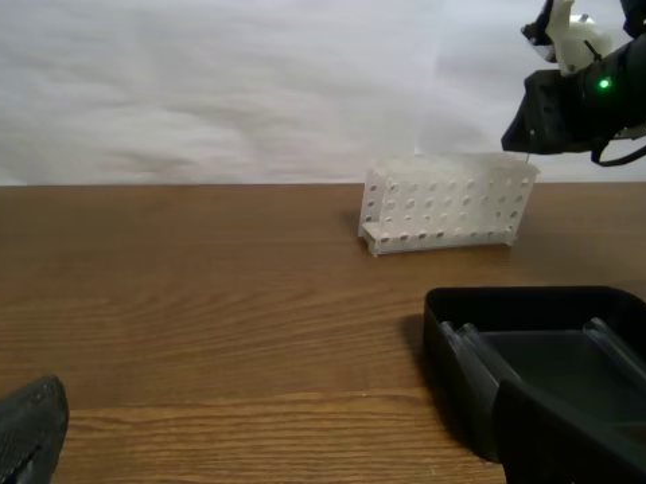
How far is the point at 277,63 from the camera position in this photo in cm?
55.5

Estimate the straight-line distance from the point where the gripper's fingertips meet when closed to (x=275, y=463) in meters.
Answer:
0.194

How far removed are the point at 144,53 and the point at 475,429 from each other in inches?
20.71

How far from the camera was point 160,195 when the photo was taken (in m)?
0.564

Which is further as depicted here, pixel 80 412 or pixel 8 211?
pixel 8 211

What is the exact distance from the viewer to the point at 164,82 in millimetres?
538

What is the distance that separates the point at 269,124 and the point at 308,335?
33.7 centimetres

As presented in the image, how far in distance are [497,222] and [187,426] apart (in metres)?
0.392

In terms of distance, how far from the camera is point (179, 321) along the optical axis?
1.178 ft

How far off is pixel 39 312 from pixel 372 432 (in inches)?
11.36

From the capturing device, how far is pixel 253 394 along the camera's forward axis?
0.304 m

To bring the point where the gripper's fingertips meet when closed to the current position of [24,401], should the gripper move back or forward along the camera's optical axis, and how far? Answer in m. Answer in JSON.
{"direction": "back", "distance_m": 0.019}

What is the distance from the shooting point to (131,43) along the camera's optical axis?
1.664 ft

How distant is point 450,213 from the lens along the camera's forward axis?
48.3cm

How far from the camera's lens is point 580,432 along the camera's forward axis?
7.6 centimetres

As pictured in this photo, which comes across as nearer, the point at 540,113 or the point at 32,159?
the point at 540,113

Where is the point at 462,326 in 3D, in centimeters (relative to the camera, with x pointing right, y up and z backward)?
(11.4, -7.0, -37.4)

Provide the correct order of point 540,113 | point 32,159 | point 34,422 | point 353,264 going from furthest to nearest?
point 32,159
point 353,264
point 540,113
point 34,422

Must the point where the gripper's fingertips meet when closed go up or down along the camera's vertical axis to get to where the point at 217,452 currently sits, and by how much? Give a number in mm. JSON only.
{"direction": "down", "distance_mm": 95}

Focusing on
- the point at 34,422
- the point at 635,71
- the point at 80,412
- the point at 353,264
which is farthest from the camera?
the point at 353,264

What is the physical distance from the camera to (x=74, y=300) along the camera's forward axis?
14.49 inches

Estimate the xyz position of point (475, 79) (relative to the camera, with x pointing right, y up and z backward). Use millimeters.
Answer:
(207, 222, -618)

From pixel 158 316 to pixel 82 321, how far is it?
0.062 m

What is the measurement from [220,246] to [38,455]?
391mm

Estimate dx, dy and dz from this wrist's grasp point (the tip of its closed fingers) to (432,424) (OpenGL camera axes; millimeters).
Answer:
(83, -87, -205)

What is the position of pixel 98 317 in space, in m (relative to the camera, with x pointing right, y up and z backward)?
(-0.191, -0.065, -0.353)

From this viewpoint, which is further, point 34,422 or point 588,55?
point 588,55
